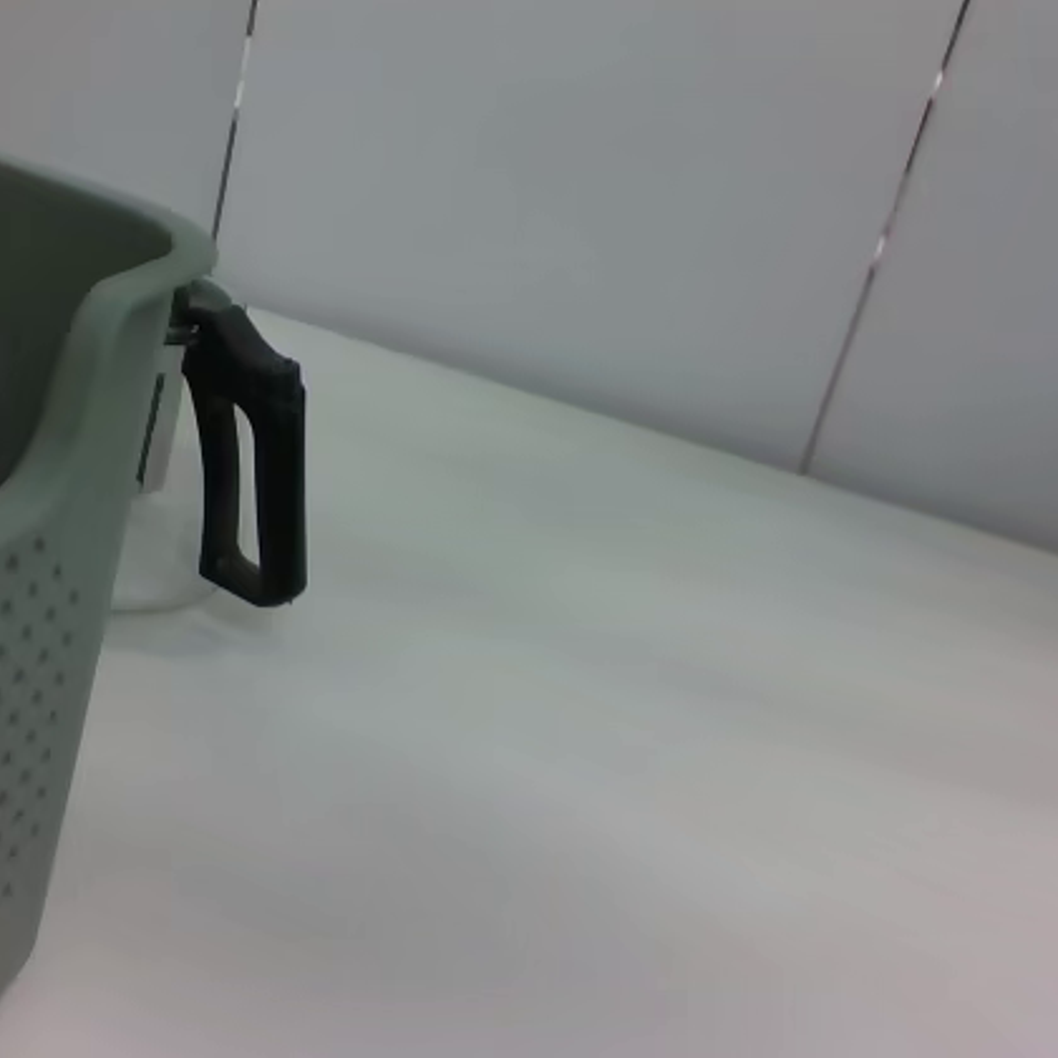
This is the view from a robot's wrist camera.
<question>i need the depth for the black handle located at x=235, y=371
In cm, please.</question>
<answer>53.3 cm.</answer>
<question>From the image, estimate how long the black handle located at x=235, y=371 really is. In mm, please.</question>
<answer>108 mm.</answer>
